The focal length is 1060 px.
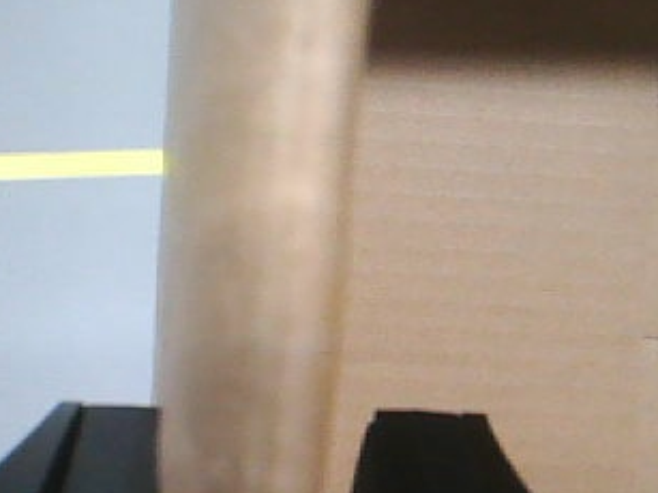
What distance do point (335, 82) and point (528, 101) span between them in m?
0.240

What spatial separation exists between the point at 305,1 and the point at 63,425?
5.1 cm

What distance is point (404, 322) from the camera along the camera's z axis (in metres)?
0.300

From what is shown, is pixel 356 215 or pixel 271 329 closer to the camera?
pixel 271 329

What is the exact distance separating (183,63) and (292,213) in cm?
2.8

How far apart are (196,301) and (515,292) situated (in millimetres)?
236

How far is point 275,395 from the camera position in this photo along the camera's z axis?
80 millimetres

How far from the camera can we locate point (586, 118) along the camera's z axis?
12.30 inches

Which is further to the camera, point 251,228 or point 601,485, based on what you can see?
point 601,485

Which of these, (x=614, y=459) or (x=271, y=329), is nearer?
(x=271, y=329)

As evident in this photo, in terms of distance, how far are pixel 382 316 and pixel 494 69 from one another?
7.8 centimetres

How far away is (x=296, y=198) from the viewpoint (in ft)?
0.253

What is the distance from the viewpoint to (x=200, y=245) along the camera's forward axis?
8.1 centimetres

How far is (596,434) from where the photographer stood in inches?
12.51

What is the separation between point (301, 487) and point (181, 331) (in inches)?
0.63

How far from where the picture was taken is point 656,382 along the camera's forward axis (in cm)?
33.1

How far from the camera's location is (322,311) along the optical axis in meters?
0.078

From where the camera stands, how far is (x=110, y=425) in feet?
0.340

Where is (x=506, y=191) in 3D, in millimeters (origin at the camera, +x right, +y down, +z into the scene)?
(51, -16, 309)

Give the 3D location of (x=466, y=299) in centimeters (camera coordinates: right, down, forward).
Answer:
(3.9, 1.5, 30.5)

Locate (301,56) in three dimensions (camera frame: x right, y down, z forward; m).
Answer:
(-0.002, -0.014, 0.077)
